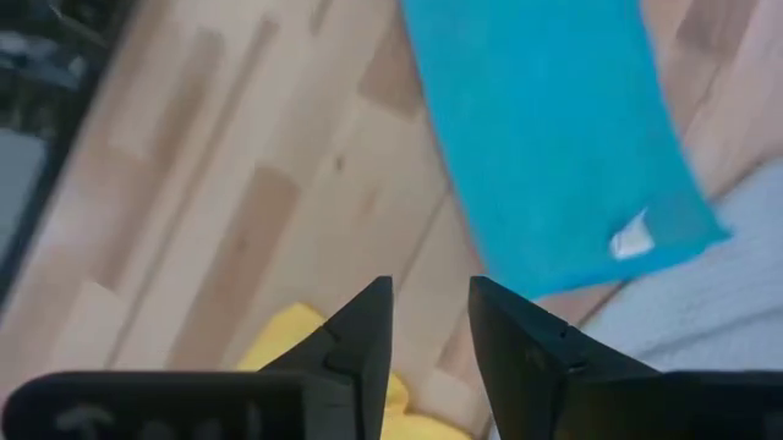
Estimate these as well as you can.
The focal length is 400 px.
[request] How much more must the gripper move forward for its fingers to be level with the sky blue towel at [560, 147], in inches? Return JSON.
[reply] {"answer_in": 6.5}
[request] Do I correct left or right to get aligned with the yellow towel at [297, 322]? Return JSON.
[reply] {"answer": "left"}
[request] by how far is the yellow towel at [297, 322] above or below the gripper axis in the wrist cam image
(in inches) Return JSON. Positive means down.
[reply] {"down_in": 4.2}
